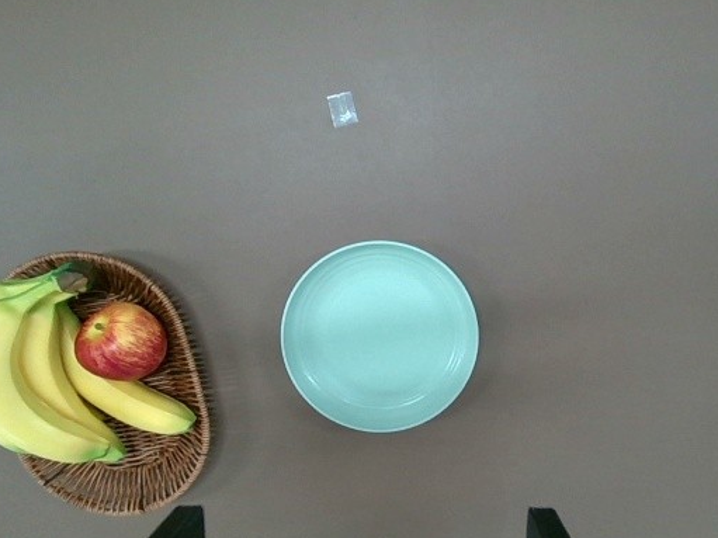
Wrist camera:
Relative to the red-yellow apple, does the gripper go toward or away from it when sliding slightly left in the camera's view?
A. away from
B. toward
Answer:
B
Cutting the print down the middle and keeping only the right piece, would you still have most of the yellow banana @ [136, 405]?
A. no
B. yes
Answer:
A
Turned upside down, would this picture show the red-yellow apple on the gripper's right?
A. no
B. yes
Answer:
B
